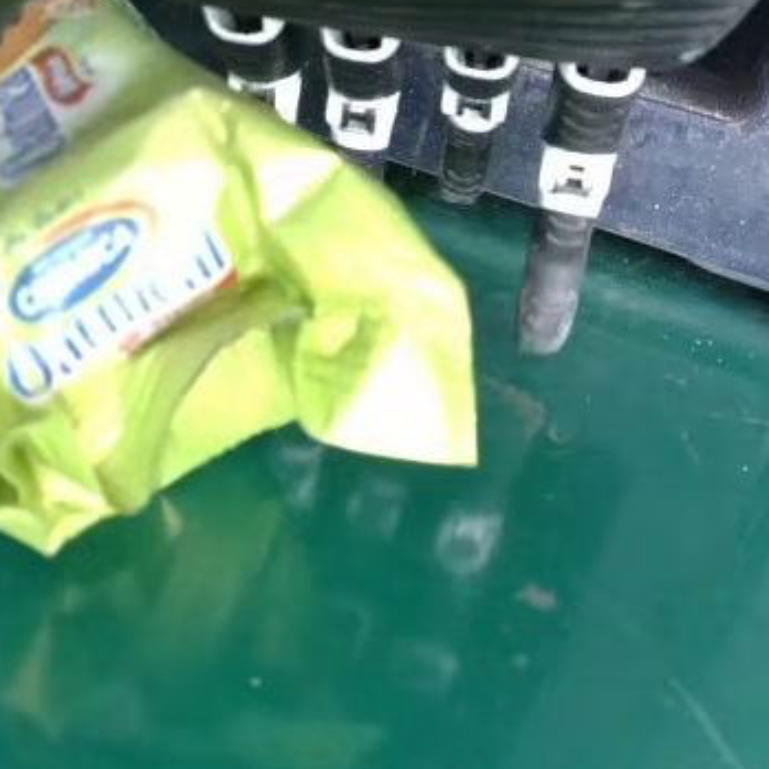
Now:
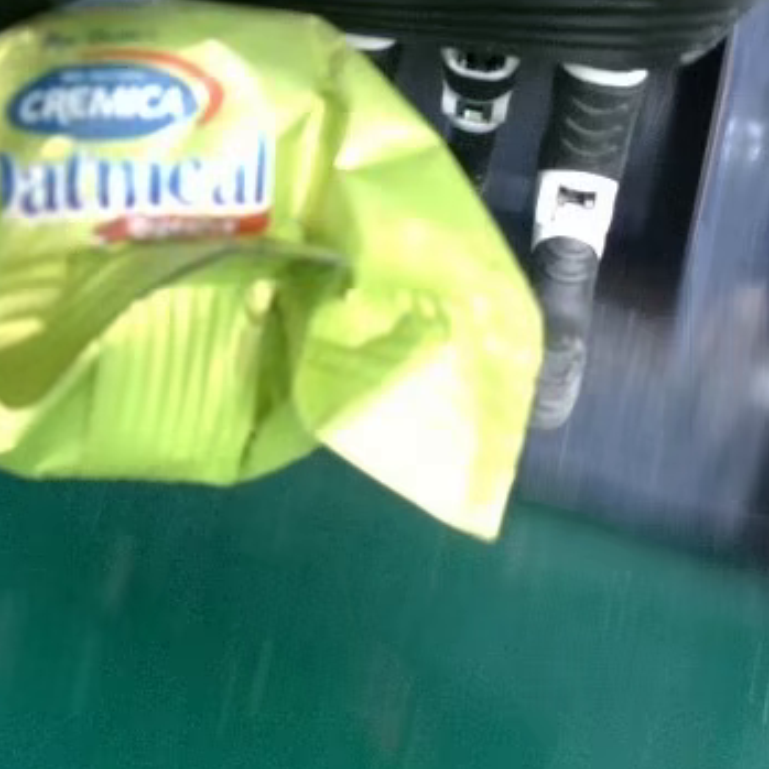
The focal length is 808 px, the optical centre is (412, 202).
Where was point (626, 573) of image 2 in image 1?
[712, 339]
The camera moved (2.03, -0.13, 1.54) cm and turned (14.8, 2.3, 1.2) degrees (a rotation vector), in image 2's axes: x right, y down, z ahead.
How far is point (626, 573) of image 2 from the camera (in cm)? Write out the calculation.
Same point in image 1: (712, 339)
Lens distortion: too large to triangulate
Depth ≈ 15.7 cm
